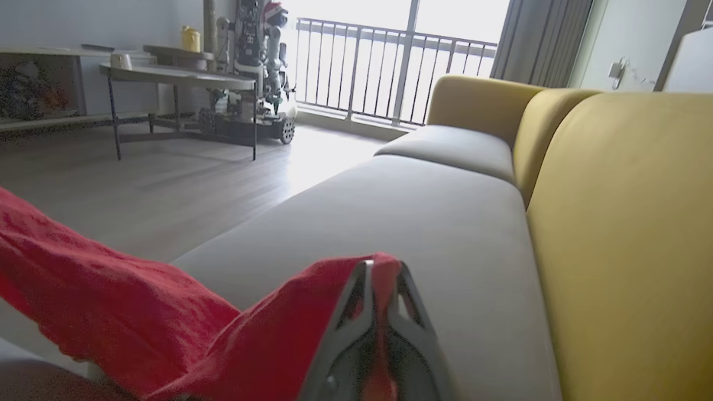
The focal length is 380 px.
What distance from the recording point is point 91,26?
2.590m

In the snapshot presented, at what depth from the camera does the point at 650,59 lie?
143.0 centimetres

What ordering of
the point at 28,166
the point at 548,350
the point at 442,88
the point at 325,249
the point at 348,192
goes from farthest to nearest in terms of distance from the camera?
1. the point at 442,88
2. the point at 28,166
3. the point at 348,192
4. the point at 325,249
5. the point at 548,350

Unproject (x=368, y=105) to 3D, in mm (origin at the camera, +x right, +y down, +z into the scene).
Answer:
(131, -955, 3958)

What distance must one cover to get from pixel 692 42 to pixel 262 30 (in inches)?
95.73

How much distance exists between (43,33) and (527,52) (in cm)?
335.2

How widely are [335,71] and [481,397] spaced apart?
12.871ft

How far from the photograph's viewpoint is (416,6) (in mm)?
3559

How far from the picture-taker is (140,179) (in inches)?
73.30

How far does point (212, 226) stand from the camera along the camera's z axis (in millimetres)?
1489

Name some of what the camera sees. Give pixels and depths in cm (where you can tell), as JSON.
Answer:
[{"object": "sofa seat", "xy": [419, 209], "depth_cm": 80.4}, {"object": "garment", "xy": [115, 301]}]

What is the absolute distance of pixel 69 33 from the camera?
2476mm

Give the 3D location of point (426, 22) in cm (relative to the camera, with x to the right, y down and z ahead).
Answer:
(64.5, -161.1, 357.0)

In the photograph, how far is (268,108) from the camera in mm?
2966

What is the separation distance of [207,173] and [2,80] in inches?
45.54

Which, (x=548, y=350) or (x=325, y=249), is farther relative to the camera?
(x=325, y=249)

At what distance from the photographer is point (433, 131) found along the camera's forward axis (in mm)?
2131

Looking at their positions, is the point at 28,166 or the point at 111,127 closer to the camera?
the point at 28,166
